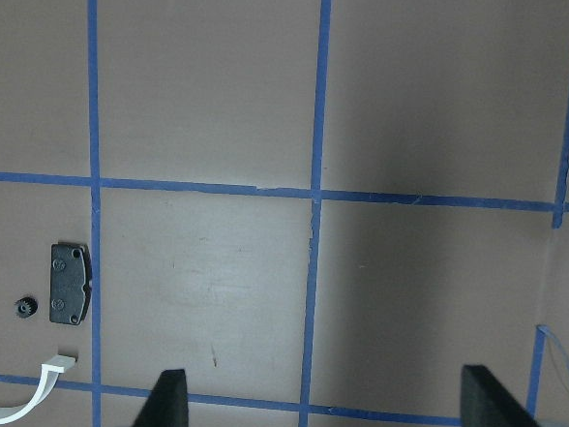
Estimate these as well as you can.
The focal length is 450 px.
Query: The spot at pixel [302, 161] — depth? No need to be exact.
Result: Roughly 47 cm.
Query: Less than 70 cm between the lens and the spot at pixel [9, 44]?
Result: Yes.
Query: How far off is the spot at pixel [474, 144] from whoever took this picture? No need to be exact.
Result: Roughly 45 cm.
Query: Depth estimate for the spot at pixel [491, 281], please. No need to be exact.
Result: Roughly 46 cm.
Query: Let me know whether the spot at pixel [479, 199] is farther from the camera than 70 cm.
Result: No.
